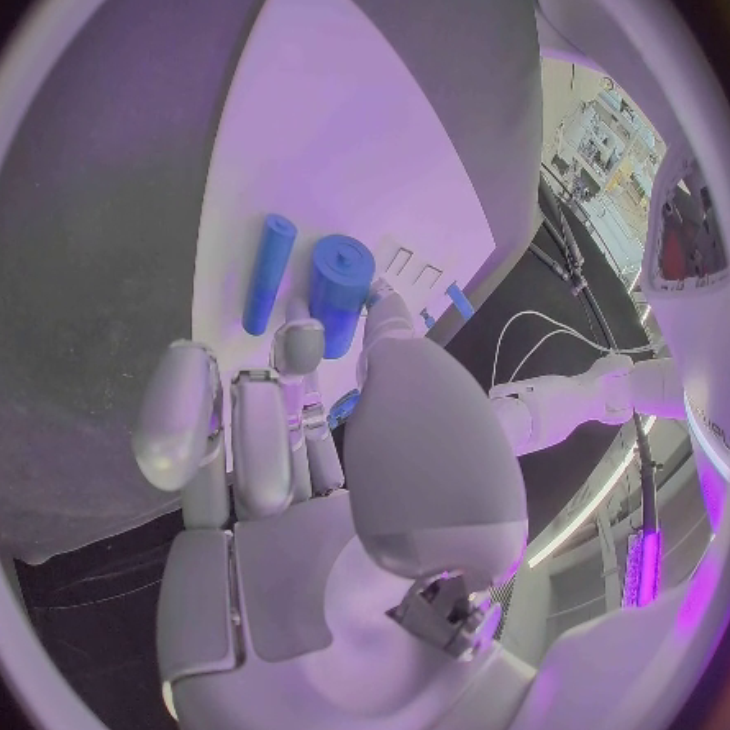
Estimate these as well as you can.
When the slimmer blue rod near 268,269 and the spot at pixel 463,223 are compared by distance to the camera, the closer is the slimmer blue rod near 268,269.
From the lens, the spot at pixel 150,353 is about 0.08 m away.
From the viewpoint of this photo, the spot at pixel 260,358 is 0.15 m away.
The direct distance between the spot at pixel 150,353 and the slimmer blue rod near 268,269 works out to 0.08 m.
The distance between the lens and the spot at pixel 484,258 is 0.31 m.
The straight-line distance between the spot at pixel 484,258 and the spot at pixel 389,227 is 0.26 m.
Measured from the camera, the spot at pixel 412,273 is 0.16 m away.
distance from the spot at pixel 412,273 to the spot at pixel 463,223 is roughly 0.09 m
